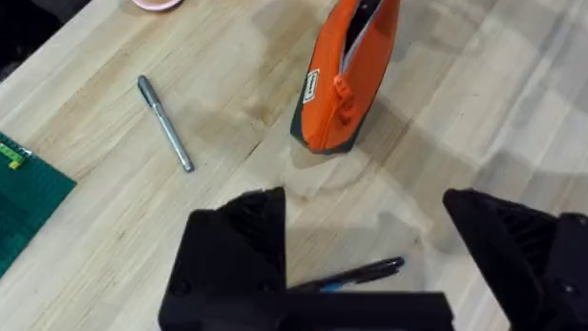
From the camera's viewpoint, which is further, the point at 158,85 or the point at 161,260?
the point at 158,85

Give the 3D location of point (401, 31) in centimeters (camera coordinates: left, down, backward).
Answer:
(-14.3, -17.9, -46.9)

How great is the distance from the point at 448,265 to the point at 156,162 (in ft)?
1.15

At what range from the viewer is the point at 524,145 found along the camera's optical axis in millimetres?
422

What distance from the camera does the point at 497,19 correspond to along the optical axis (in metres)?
0.48

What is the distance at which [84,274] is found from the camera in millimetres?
368

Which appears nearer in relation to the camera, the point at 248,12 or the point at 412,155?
the point at 412,155

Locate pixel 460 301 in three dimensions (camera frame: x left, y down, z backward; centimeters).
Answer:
(-17.5, 14.4, -36.7)

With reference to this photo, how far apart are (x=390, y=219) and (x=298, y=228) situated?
0.10 metres

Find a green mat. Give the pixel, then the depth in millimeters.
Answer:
(11, 181), 393 millimeters

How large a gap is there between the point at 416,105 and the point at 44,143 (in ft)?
1.50

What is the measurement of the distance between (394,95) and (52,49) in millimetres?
450

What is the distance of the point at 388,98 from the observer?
0.44 metres

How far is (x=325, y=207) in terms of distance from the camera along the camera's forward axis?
1.296ft

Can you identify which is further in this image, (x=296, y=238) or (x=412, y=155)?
(x=412, y=155)

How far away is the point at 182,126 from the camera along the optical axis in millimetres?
422

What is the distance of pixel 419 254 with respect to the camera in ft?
1.25

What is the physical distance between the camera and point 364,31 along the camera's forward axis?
1.145ft
